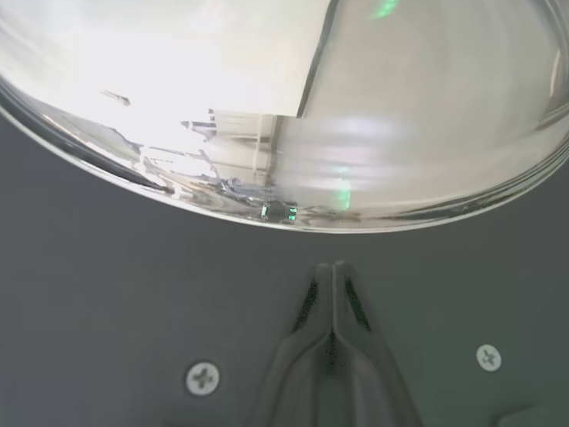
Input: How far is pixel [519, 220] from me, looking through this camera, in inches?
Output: 4.6
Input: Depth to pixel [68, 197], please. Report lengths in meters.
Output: 0.106
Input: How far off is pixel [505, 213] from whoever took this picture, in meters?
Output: 0.118
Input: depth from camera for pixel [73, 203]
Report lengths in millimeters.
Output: 105
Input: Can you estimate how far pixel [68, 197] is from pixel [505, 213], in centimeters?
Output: 12.8
